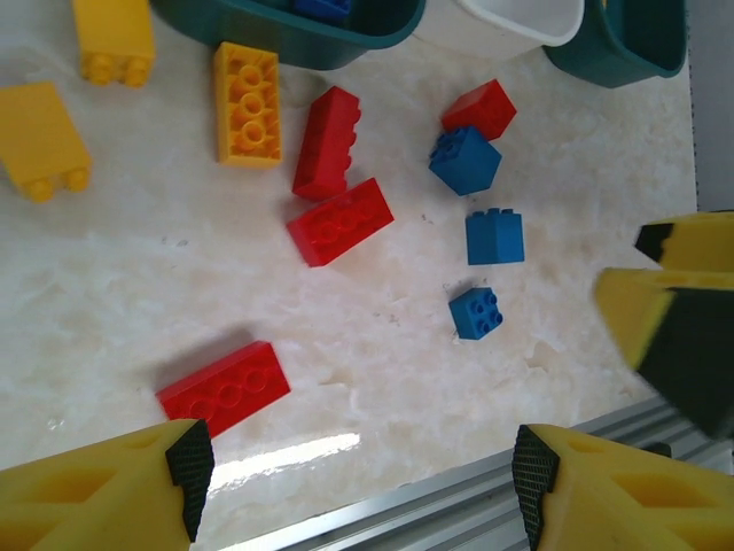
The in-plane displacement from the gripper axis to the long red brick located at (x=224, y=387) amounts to 7.3 centimetres left and 8.4 centimetres down.
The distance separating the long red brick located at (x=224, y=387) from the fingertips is 16.3 centimetres.
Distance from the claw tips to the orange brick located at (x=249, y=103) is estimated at 22.1 centimetres.
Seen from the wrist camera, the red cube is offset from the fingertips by 8.5 centimetres right.
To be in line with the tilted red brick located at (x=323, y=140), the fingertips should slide 2.3 centimetres left.
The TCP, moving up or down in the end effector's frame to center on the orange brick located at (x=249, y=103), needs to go 4.9 centimetres up.
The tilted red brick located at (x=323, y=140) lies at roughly 26.6 centimetres from the camera.
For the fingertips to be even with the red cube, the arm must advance 27.7 centimetres.
